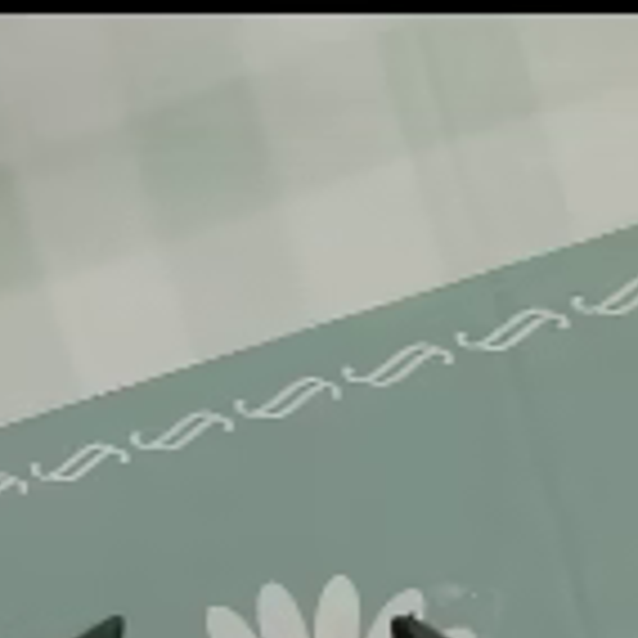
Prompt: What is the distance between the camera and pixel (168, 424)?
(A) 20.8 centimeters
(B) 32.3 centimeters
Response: B

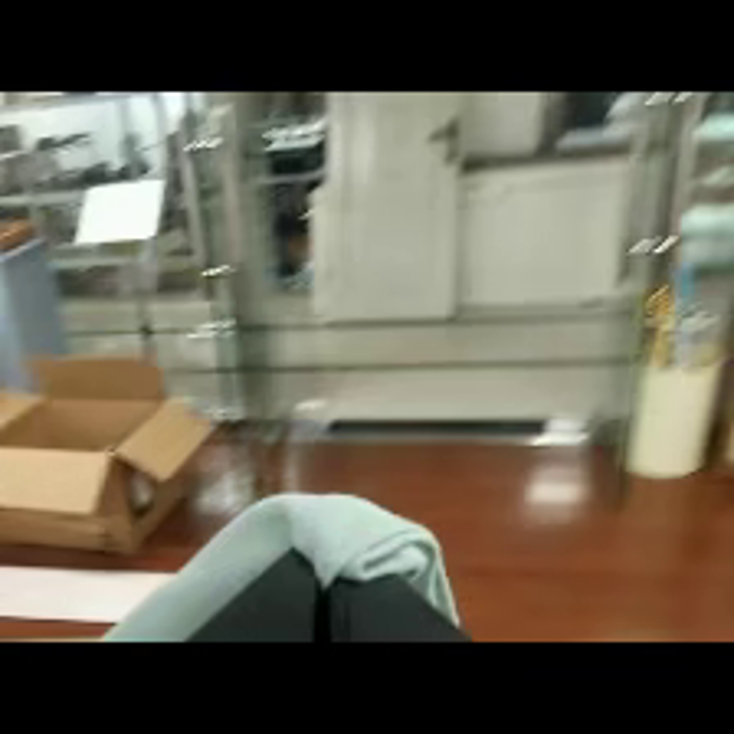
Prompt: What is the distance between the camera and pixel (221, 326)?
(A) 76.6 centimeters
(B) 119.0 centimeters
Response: B

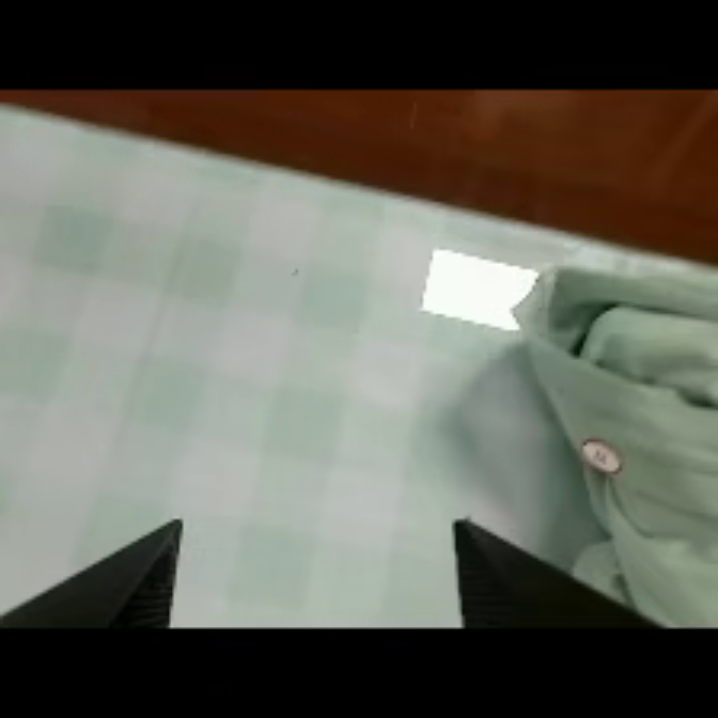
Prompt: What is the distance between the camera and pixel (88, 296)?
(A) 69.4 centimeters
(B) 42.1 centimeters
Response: B

